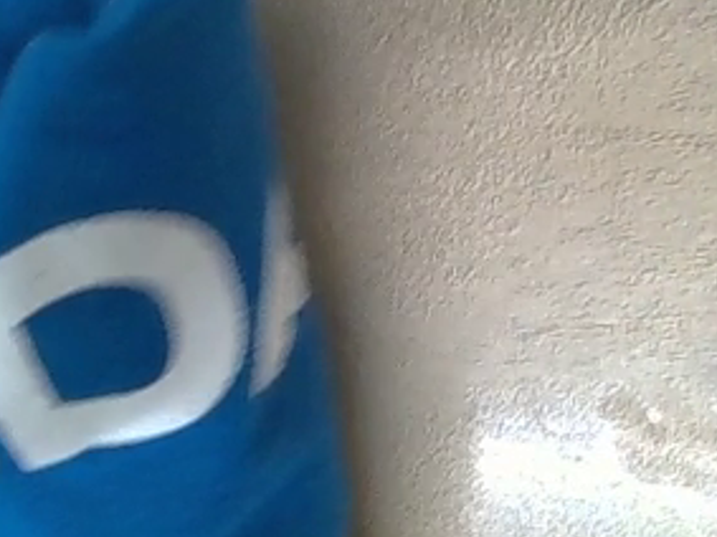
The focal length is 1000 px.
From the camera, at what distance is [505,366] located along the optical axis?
12.6 centimetres

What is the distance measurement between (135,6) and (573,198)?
0.053 metres

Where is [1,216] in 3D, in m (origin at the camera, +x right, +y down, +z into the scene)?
(-0.038, -0.006, 0.105)

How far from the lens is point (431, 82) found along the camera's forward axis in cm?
11.7

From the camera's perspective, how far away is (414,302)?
0.130 m

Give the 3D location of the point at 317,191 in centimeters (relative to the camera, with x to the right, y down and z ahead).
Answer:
(-0.5, -1.0, 13.2)

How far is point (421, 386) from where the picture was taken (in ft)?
0.442

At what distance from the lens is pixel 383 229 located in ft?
0.422

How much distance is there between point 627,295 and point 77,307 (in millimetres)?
61

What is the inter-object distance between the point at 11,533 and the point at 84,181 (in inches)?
1.67

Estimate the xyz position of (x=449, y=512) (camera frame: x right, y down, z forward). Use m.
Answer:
(0.013, 0.034, 0.140)

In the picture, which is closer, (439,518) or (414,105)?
(414,105)

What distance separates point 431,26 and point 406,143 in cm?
1.5

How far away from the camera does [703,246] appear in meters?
0.107

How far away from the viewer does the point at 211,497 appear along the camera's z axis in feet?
0.382

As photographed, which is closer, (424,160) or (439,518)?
(424,160)

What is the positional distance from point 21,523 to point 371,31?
2.77 inches

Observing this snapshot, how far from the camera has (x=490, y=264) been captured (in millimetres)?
122

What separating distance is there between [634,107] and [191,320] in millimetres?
53

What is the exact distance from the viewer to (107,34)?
0.105 meters

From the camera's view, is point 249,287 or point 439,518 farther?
point 439,518
